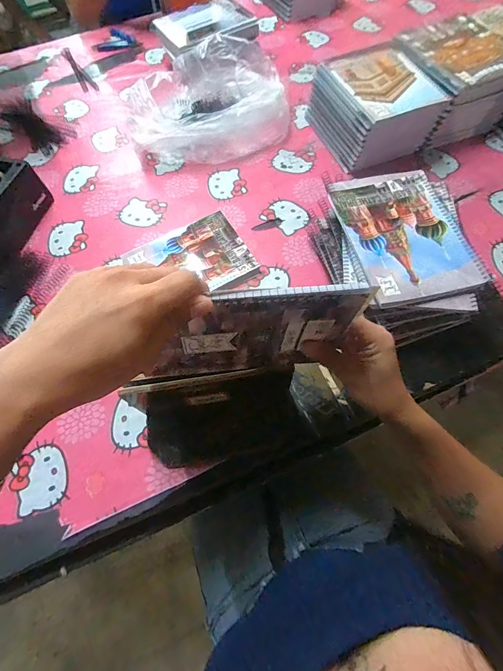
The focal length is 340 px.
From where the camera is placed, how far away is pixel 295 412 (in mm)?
491

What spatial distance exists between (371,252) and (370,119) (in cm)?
26.8

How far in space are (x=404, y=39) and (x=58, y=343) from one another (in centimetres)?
85.0

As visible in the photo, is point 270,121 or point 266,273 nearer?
point 266,273

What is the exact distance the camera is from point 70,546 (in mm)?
434

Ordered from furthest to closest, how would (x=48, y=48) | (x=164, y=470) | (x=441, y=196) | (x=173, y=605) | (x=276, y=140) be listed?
(x=173, y=605) > (x=48, y=48) > (x=276, y=140) > (x=441, y=196) > (x=164, y=470)

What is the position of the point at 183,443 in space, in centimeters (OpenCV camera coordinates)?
(-9.2, 14.1, 47.1)

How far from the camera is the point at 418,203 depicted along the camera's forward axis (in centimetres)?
49.8

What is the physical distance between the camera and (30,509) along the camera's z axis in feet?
1.484

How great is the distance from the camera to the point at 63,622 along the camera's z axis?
3.869 feet

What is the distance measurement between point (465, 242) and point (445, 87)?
0.338 m

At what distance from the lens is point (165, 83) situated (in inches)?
26.97

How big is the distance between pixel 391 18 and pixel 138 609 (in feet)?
6.435

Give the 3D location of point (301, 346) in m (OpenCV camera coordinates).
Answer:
(0.049, 0.008, 0.343)

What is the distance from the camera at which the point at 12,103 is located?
794mm

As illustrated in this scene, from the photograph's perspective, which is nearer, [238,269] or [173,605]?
[238,269]

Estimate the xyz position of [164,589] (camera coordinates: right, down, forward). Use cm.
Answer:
(-29.1, 83.2, 120.1)

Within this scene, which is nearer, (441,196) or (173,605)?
(441,196)

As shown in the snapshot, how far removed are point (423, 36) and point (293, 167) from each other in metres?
0.351

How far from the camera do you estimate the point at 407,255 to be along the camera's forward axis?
1.512 feet

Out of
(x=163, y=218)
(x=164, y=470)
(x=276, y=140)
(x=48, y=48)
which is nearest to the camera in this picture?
(x=164, y=470)

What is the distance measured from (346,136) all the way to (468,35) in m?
0.314

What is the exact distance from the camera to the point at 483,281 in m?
0.444
